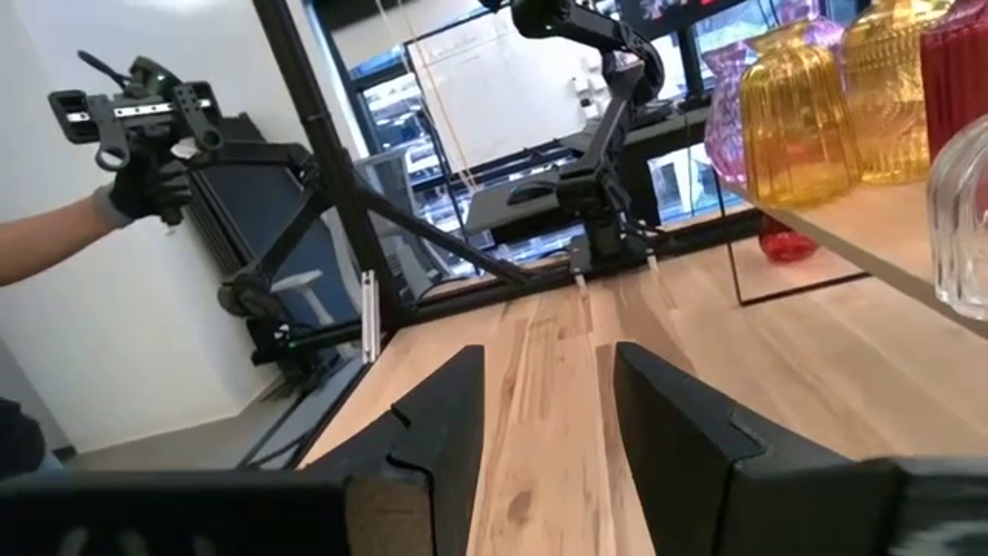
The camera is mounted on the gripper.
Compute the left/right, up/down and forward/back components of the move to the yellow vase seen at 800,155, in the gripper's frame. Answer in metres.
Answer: Right by 0.17 metres, then up by 0.02 metres, then forward by 0.21 metres
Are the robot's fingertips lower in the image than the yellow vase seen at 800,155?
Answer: Yes
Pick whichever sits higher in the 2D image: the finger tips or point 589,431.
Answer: The finger tips
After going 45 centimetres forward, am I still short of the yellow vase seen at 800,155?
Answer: No
